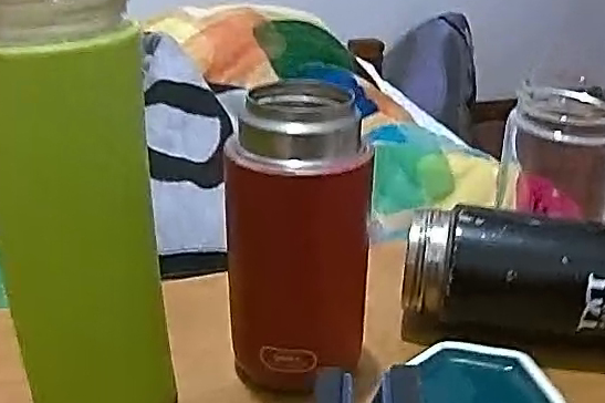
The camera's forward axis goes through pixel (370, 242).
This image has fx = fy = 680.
What translation vector, in centimetres, points from the camera to the red flask? Axes: x forward, y right, z down.
(25.3, -3.0, -2.2)
Give me the signed offset of the tall lime green bottle from the camera along each of the axes x forward, y right, z down, in centimetres.
(18.7, -9.7, -5.1)
